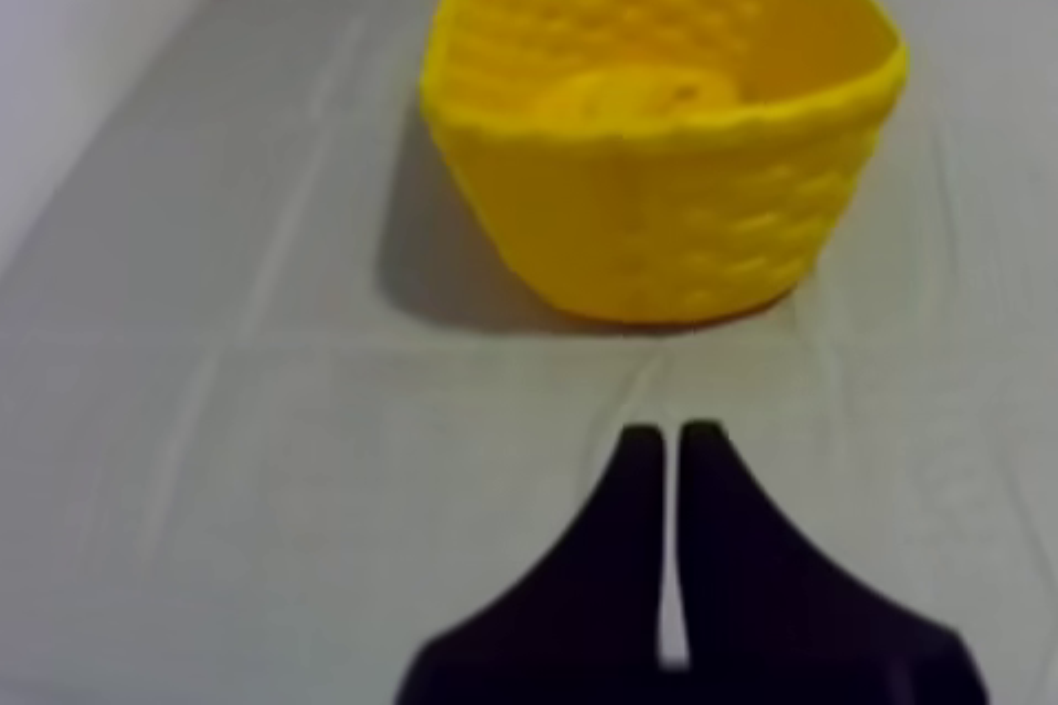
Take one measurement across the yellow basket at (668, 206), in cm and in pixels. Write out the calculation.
Actual size ≈ 17.6 cm
Edge pixels: (420, 108), (893, 108)
Apparent size = 893 − 420 = 473 px
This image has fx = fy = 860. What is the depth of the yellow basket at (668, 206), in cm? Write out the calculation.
Depth = focal length × actual size / apparent size = 860 × 17.6 / 473 = 32.0 cm
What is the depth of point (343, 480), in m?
0.316
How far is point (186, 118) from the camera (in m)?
0.535
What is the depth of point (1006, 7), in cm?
60.2
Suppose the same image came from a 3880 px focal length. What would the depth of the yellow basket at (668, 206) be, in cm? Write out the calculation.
Depth = focal length × actual size / apparent size = 3880 × 17.6 / 473 = 144.4 cm
